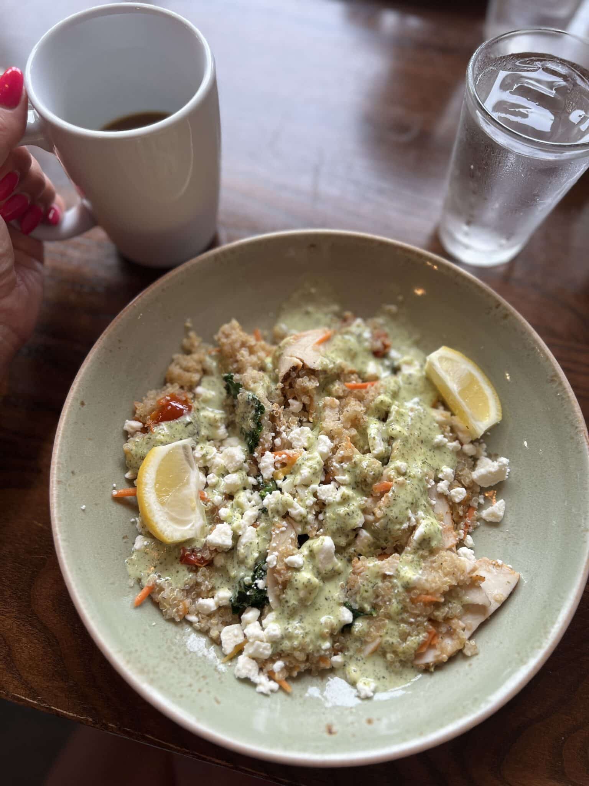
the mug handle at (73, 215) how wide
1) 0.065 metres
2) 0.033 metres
2)
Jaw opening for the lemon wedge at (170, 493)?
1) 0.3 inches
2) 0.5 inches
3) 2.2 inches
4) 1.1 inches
4)
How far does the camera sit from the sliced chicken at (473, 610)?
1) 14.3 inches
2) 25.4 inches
1)
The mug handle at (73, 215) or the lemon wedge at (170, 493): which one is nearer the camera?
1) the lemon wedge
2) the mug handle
1)
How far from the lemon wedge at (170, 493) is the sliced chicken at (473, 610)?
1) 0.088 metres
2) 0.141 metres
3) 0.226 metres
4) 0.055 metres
2)
